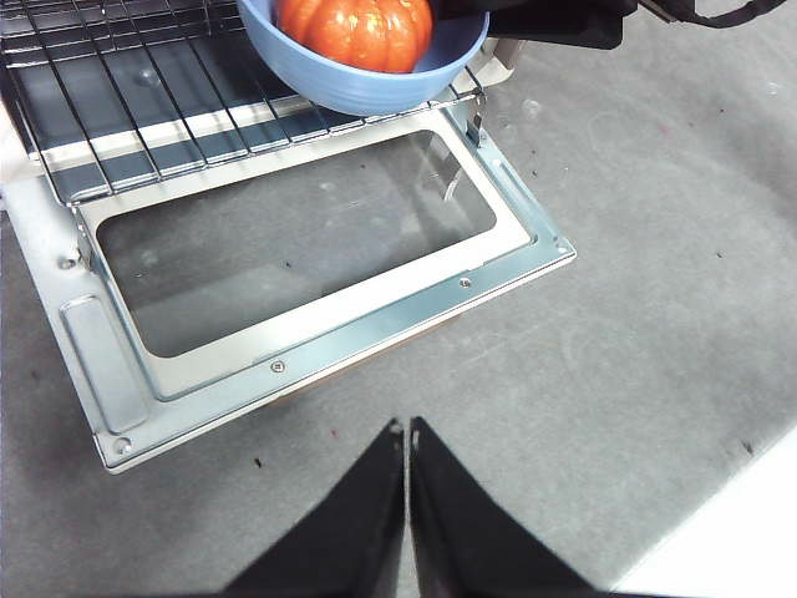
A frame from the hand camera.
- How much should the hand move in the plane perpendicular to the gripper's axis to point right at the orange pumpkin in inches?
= left: 0.5 / up: 3.7
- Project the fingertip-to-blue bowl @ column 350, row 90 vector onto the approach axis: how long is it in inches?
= 6.9
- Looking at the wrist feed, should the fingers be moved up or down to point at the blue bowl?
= up
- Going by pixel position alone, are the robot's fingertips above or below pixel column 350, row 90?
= below
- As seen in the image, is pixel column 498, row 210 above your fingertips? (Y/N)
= Y
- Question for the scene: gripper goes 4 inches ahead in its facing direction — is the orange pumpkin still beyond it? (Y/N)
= Y
